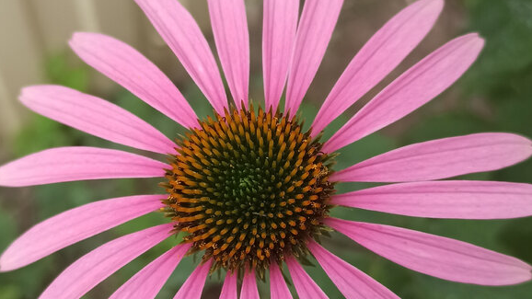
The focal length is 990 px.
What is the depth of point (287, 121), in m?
0.19
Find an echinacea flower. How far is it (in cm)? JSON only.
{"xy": [264, 211], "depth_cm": 18.3}
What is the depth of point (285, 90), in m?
0.19
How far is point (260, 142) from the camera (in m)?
0.19
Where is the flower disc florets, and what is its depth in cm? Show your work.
Location: (248, 189)
Edge pixels: (167, 209), (330, 169)
Size in the image = sqrt((330 - 167)^2 + (209 - 169)^2) = 168 px
Actual size: about 3.1 cm
Depth = focal length * actual size / size in the image = 990 * 3.1 / 168 = 18.3 cm
